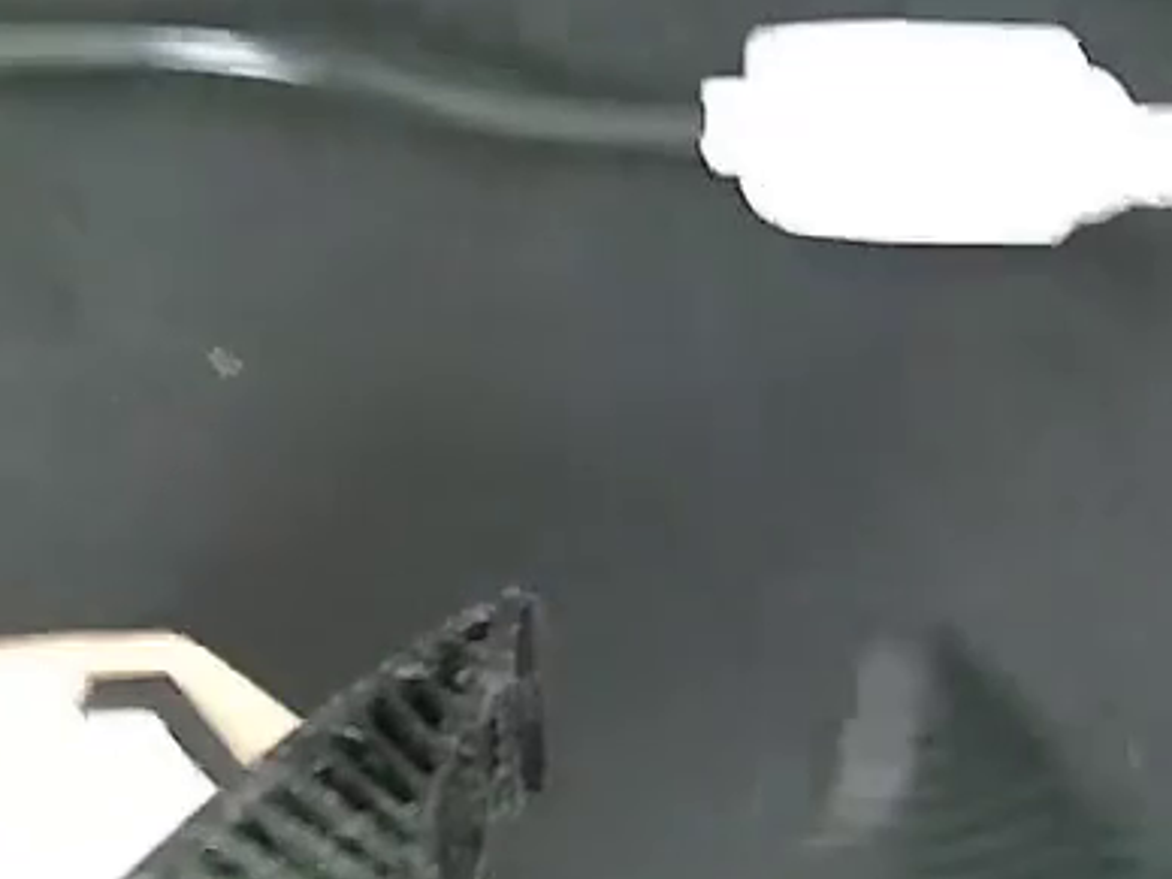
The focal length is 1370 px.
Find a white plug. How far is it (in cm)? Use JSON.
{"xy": [895, 131], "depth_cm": 22.5}
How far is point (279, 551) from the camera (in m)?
0.229
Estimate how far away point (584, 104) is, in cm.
21.8
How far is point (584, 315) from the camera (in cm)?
22.7
